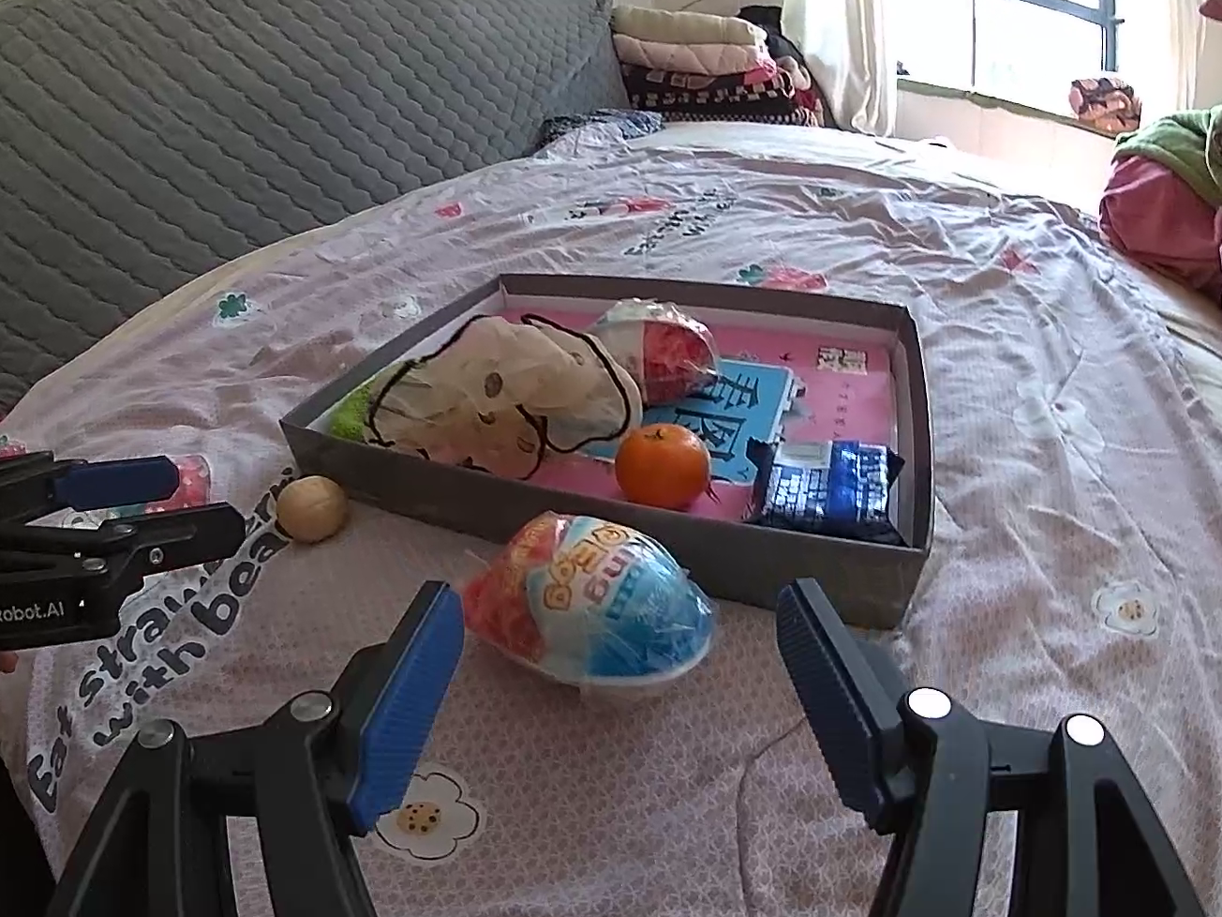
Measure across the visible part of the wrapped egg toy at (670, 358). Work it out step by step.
Actual span ≈ 6.0 cm
Edges: (625, 299), (696, 392)
Apparent span = sqrt((696 - 625)^2 + (392 - 299)^2) = 117 px
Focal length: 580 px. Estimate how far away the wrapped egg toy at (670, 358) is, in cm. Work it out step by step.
Depth = focal length * actual span / apparent span = 580 * 6.0 / 117 = 29.7 cm
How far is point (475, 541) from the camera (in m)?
0.23
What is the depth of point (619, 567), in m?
0.15
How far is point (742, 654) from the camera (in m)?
0.18
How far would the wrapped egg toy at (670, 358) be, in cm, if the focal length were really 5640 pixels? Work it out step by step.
Depth = focal length * actual span / apparent span = 5640 * 6.0 / 117 = 289.2 cm
